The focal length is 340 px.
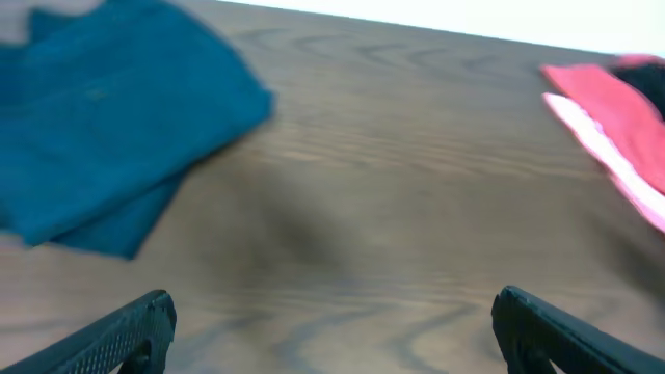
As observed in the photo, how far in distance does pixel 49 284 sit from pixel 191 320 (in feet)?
0.443

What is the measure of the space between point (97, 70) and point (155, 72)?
6.3cm

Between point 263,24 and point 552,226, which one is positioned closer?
point 552,226

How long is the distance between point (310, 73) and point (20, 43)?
35.4cm

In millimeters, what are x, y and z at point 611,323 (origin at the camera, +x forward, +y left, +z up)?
(387, -321, -157)

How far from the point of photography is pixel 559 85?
622 mm

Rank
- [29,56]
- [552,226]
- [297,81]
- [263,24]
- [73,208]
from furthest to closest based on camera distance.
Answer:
[263,24] → [297,81] → [552,226] → [29,56] → [73,208]

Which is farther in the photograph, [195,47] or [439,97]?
[439,97]

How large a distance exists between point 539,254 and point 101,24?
596 millimetres

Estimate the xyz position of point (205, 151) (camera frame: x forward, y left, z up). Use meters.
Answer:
(0.357, 0.137, 0.039)

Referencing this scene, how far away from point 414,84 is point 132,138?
1.374ft

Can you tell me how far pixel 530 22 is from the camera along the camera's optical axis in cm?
65.8

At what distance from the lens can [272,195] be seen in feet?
1.312

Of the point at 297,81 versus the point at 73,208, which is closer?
the point at 73,208

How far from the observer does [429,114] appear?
0.524 m

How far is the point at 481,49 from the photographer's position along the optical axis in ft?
2.135

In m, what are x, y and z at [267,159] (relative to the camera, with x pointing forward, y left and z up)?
(0.426, 0.085, 0.036)

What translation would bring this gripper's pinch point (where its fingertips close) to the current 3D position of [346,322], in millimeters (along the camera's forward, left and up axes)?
(242, -13, -101)

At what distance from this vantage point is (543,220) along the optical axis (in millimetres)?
452

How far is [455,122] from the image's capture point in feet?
1.726

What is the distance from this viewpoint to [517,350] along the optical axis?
0.275ft

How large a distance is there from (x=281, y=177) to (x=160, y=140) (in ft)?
0.453

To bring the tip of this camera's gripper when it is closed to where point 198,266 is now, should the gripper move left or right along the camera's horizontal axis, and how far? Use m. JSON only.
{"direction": "left", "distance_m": 0.137}

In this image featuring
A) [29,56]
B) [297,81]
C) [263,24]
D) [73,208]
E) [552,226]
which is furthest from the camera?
[263,24]

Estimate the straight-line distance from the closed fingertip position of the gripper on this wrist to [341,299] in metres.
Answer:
0.267

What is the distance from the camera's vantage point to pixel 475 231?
1.389 feet

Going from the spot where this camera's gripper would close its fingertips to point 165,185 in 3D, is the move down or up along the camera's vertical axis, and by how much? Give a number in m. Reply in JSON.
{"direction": "up", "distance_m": 0.036}
